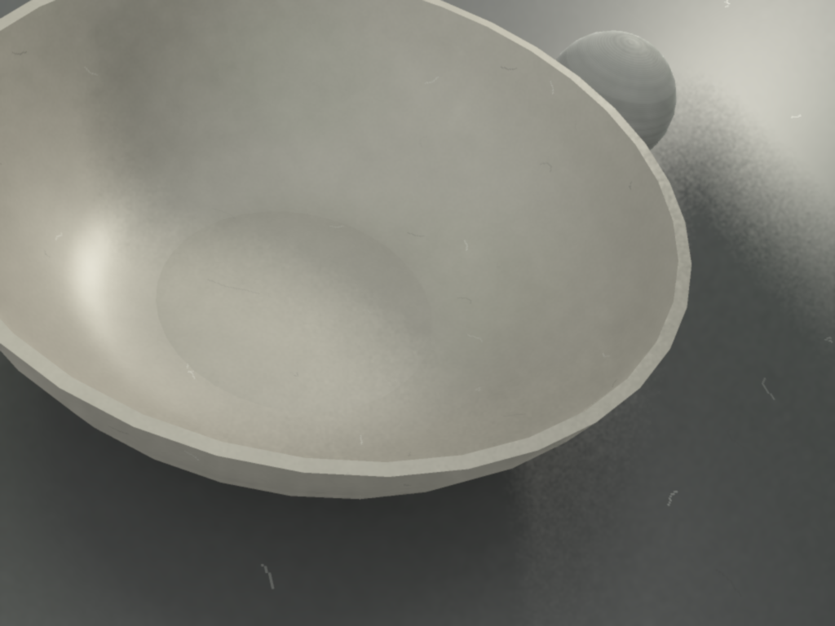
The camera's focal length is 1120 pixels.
- Let me know the depth of the point at (630,339).
1. 125 mm
2. 241 mm
3. 465 mm
- 2.
- Checking: how far is the bowl located at (324,239) from the point at (163,410)?
1. 74 mm
2. 139 mm
- 1.
- In this photo, does the point at (34,276) lie less than 400 mm from the point the shot was taken from?
1. Yes
2. No
- 1.
- Find the distance between the point at (178,420) and the camera.
1. 131 mm
2. 235 mm
- 2.
- which of the point at (163,410) and the point at (204,101) does the camera see from farther away
1. the point at (204,101)
2. the point at (163,410)
- 1.
- distance from camera to the bowl located at (324,239)?
1. 291 mm
2. 207 mm
- 1.
